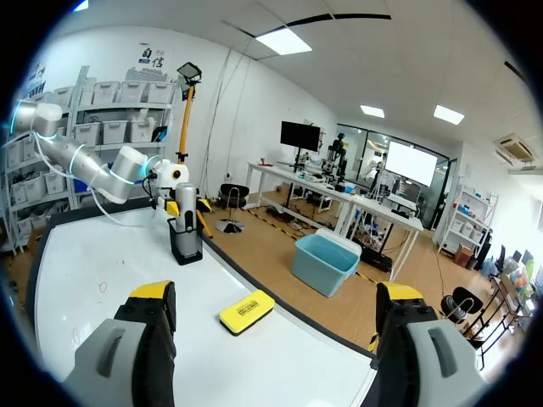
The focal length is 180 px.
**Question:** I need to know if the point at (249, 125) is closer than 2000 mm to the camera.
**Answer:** no

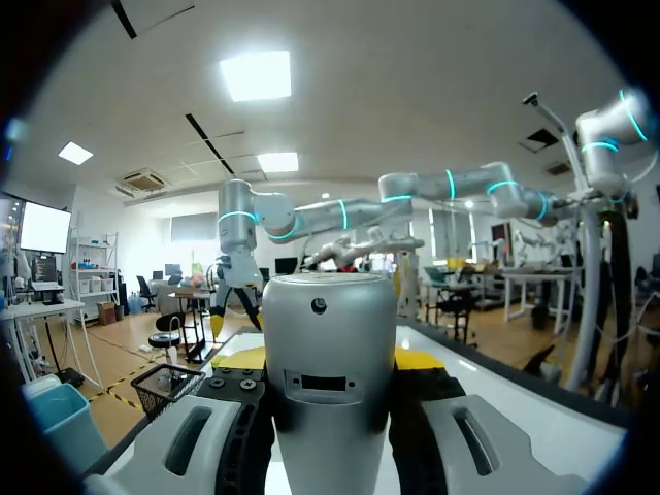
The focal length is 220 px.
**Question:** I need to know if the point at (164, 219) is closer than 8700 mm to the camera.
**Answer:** yes

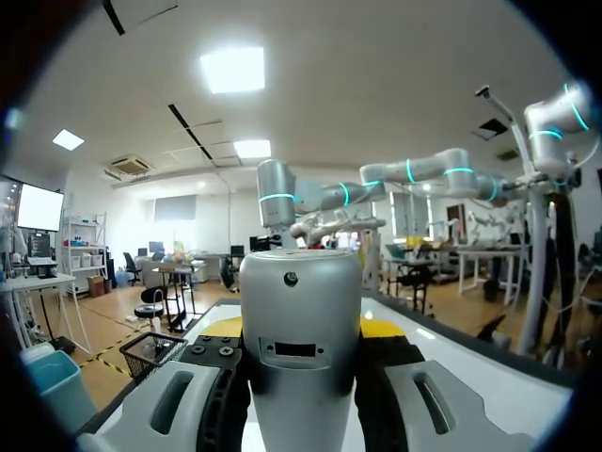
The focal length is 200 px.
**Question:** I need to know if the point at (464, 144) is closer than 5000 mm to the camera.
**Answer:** yes

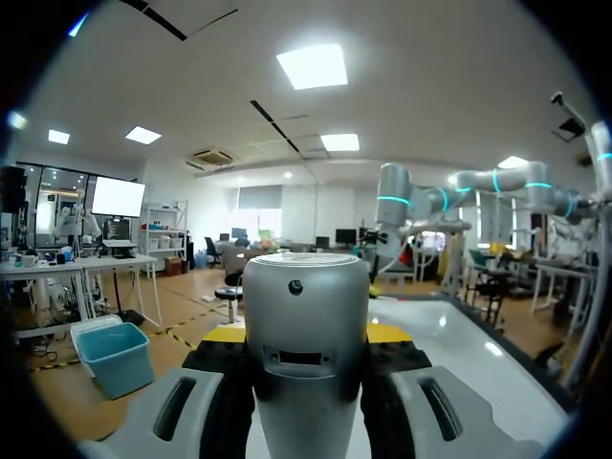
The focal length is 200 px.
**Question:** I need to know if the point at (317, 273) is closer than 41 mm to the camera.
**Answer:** no

